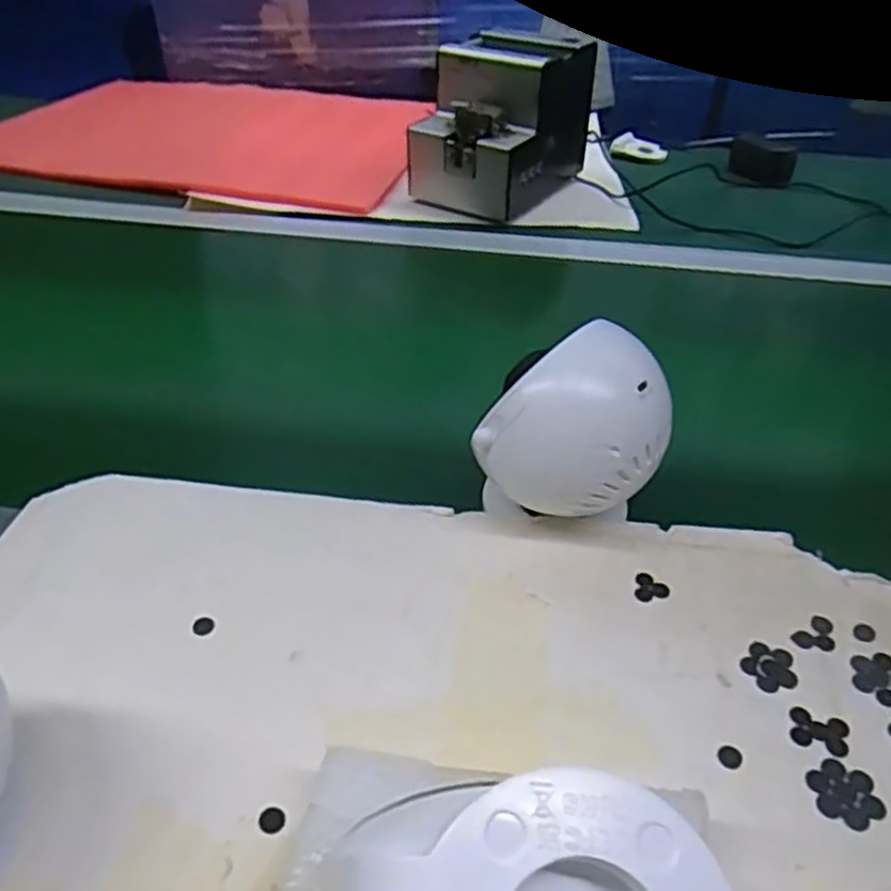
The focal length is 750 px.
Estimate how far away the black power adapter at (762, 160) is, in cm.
91.0
